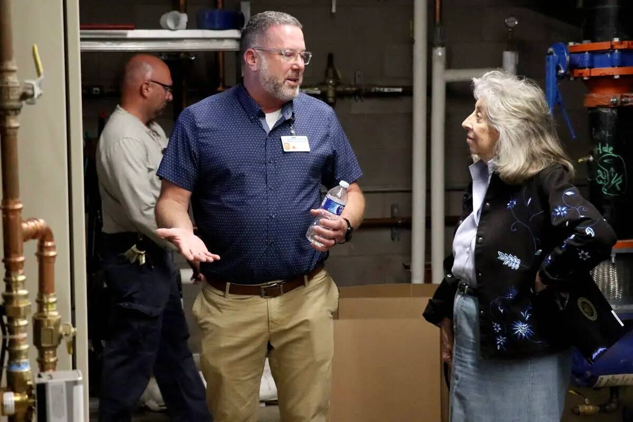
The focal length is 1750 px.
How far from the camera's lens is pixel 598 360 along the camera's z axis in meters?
6.36

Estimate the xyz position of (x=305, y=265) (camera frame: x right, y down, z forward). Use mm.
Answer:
(-33, 159, 5109)

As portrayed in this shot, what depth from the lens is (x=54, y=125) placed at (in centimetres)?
304

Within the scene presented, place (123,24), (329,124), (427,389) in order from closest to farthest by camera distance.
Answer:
(329,124) → (427,389) → (123,24)

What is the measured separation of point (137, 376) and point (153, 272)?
41 centimetres

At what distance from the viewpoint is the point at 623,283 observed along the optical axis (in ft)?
23.5

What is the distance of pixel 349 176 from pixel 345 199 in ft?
0.24

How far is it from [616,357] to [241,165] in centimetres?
208

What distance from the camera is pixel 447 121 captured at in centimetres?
900

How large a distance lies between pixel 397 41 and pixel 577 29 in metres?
0.95

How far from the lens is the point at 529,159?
4516 mm

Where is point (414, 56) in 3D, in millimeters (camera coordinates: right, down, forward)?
(477, -755, 8523)

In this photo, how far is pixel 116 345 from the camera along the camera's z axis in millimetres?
6652

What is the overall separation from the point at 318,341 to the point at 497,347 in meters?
0.77

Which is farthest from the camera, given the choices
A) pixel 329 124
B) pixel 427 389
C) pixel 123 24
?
pixel 123 24

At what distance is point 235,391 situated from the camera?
16.7 feet

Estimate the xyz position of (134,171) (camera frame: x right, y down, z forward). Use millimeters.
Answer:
(-668, -146, 6430)

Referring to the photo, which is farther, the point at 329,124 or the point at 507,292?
the point at 329,124

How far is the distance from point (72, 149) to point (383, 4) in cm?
581

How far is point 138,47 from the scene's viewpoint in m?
7.29

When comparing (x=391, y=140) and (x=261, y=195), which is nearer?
(x=261, y=195)

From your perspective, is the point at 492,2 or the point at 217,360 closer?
the point at 217,360

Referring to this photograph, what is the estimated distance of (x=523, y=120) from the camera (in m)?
4.58
